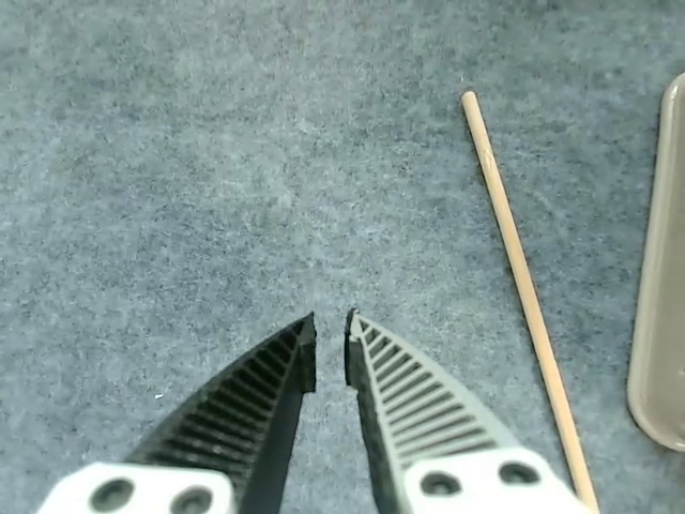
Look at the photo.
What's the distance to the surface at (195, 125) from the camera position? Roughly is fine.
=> 215 mm
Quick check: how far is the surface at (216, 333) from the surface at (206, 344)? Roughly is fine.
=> 6 mm
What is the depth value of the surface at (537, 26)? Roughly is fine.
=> 199 mm
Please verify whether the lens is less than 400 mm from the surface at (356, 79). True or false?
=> True
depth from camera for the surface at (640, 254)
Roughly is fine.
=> 181 mm
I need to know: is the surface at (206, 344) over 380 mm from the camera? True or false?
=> False
